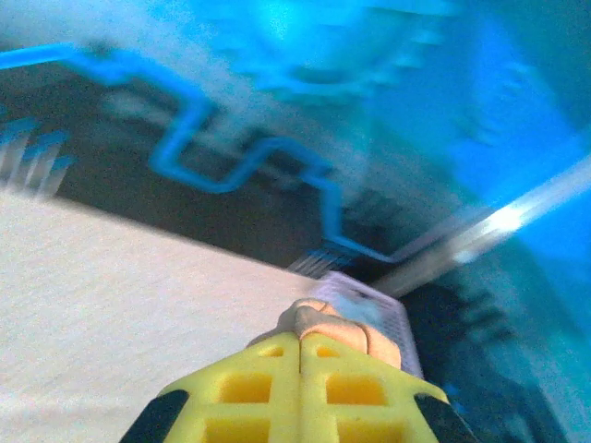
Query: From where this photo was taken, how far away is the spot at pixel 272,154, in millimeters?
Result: 570
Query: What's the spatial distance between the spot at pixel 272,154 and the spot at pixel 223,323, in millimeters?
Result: 313
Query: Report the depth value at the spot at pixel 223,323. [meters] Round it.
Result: 0.64
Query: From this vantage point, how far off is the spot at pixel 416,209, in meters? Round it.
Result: 0.74
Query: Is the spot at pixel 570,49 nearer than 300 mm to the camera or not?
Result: no
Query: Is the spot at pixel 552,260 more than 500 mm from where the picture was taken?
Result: yes
